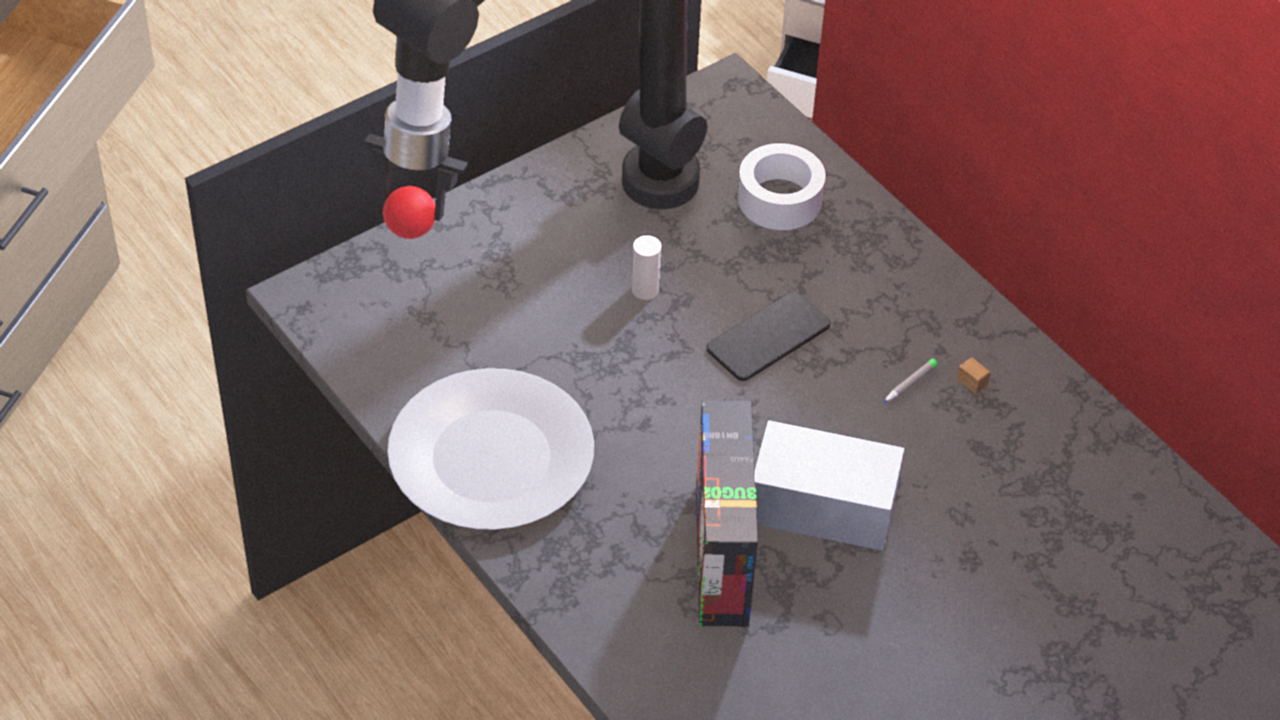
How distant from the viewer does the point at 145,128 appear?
4.36 metres

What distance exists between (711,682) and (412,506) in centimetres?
117.4

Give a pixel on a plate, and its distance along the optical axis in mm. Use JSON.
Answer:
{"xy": [491, 448], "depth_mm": 2913}

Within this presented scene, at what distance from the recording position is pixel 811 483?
2.80 meters

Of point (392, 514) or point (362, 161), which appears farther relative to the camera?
point (392, 514)

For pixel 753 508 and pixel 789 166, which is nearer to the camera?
pixel 753 508

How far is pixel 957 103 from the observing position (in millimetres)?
3298

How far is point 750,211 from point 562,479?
1.635 feet

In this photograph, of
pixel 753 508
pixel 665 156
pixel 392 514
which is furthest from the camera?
pixel 392 514

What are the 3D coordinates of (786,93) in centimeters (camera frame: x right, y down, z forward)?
(26.2, -47.6, 439.2)

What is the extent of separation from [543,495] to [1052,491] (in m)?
0.60

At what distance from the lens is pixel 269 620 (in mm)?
3681

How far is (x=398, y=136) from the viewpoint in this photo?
8.829ft

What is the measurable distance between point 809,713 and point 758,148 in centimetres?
83.4

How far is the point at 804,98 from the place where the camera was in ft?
14.38

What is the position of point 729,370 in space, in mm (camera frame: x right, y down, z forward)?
(109, 13, 3001)

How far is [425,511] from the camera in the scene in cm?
282.8

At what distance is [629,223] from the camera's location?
3166 millimetres

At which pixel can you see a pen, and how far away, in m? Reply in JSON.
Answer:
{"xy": [912, 379], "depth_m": 2.993}
